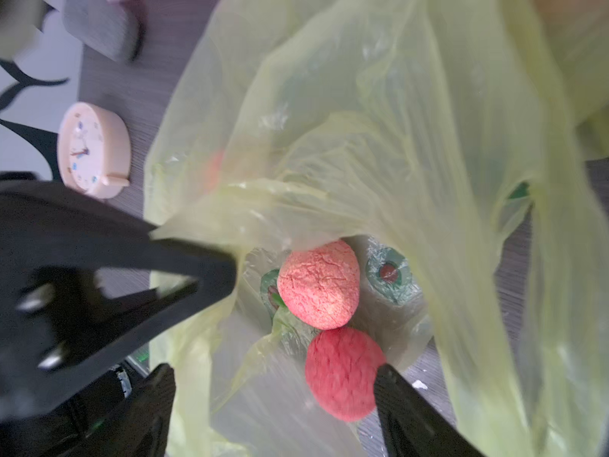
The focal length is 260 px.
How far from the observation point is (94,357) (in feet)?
0.261

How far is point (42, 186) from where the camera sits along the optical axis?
0.077 m

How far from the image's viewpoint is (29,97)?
0.388 meters

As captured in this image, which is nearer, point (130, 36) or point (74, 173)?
point (130, 36)

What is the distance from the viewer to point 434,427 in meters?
0.066

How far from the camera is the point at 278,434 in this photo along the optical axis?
0.267m

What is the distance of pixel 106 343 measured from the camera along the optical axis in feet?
0.269

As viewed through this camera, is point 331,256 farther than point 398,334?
No

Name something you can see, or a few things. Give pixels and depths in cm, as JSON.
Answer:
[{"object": "small clock", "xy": [94, 151], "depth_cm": 32.4}, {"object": "pale peach", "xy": [319, 285], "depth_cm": 17.3}, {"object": "red peach", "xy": [342, 371], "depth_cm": 17.0}]

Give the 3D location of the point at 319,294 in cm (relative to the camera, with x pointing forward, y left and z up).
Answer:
(17.3, -0.9, -4.1)

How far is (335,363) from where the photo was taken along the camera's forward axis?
173 mm

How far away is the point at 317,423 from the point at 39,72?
0.637 metres

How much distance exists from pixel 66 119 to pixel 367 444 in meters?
0.527

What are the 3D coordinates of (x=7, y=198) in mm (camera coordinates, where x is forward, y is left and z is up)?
(65, 84, 8)

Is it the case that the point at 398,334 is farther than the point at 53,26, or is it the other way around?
the point at 53,26

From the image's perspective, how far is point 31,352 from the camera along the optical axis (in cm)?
7.0

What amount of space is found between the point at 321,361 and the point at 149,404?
0.414ft

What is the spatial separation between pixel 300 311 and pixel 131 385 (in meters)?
0.343
